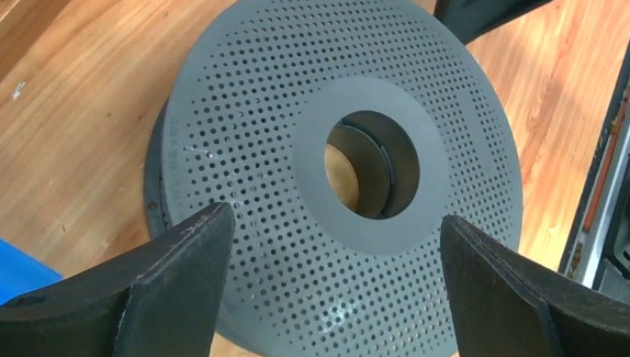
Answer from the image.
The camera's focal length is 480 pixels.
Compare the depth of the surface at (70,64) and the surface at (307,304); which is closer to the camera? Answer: The surface at (307,304), by the look of it.
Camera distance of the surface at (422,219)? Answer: 236 millimetres or so.
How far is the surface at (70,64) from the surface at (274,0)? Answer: About 110 millimetres apart.
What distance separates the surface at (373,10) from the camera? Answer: About 248 millimetres from the camera.
